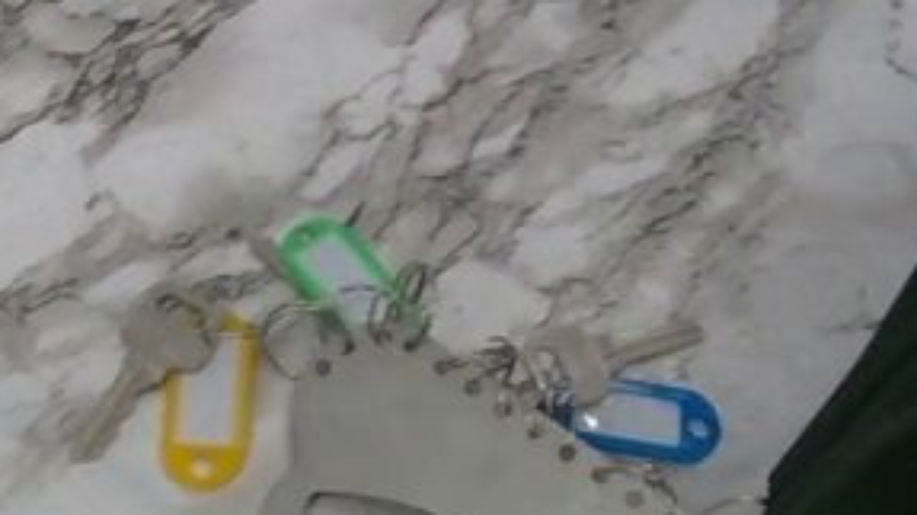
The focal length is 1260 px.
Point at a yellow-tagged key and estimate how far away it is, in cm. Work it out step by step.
Position in the image: (206, 430)
Opposite edges: (163, 401), (252, 406)
Size in pixels = √((252 − 163)² + (406 − 401)²) = 89 px
Real size ≈ 2.3 cm
Depth = focal length × real size / size in pixels = 1260 × 2.3 / 89 = 32.6 cm
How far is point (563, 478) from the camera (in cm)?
30.5
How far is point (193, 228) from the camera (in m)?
0.342
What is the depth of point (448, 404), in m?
0.317
